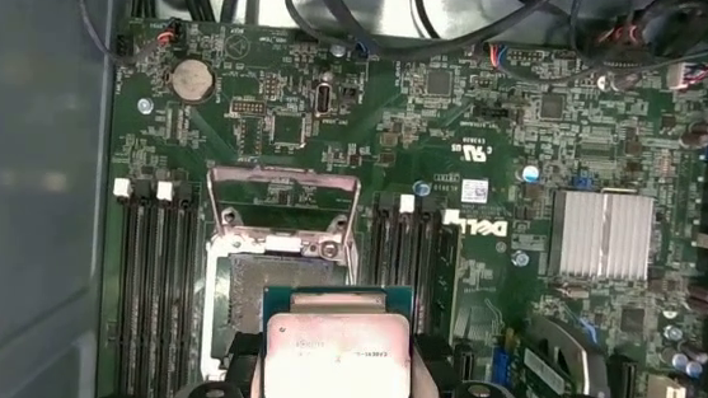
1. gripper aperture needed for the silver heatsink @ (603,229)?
about 46 millimetres
